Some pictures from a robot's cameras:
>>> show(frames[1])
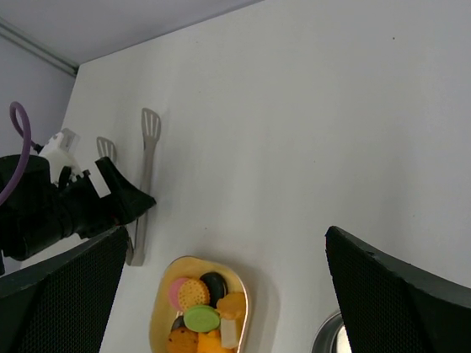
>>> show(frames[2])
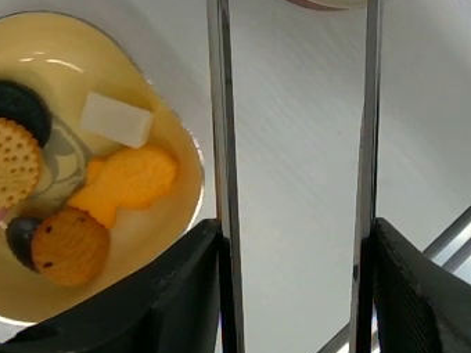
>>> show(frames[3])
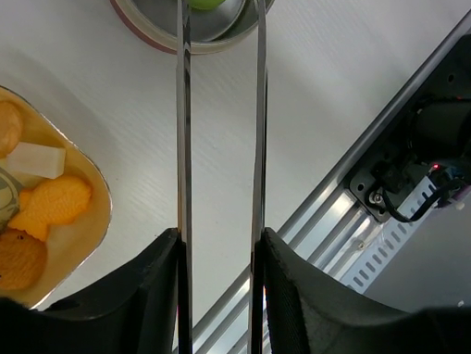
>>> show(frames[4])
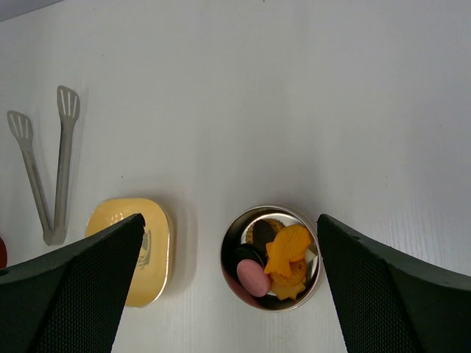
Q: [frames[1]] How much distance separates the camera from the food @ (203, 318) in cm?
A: Around 40.2 cm.
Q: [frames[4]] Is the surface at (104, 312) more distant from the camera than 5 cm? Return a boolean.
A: true
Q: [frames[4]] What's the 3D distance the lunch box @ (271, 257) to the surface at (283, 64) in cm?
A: About 25.8 cm apart.
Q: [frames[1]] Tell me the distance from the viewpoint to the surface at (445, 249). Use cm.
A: Somewhere near 30.9 cm.
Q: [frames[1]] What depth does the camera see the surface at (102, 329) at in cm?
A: Estimated at 12.5 cm.
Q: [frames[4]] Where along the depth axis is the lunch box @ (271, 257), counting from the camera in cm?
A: Close to 30.3 cm.
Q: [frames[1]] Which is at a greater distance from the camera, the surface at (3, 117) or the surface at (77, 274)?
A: The surface at (3, 117) is deeper.
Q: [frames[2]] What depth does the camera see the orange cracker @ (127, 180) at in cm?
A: Roughly 30.6 cm.
